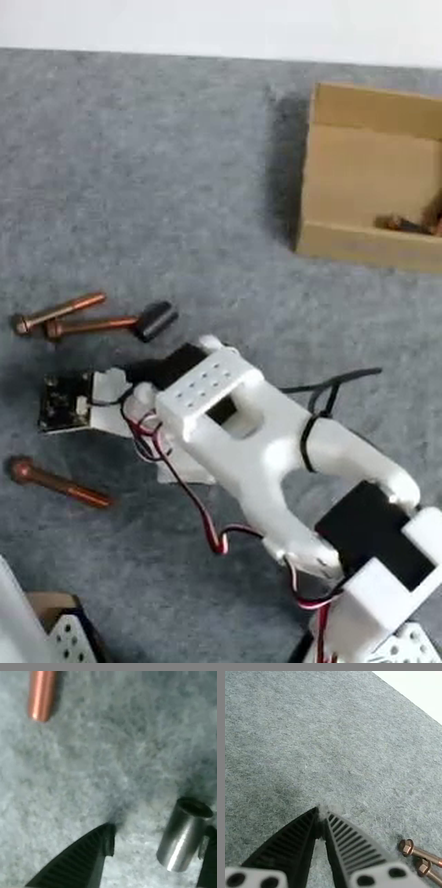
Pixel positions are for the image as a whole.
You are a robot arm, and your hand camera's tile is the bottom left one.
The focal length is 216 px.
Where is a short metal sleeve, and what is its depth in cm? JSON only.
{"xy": [183, 833], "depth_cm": 9.7}
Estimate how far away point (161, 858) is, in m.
0.105
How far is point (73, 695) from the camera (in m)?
0.087
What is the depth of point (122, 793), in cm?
10.5
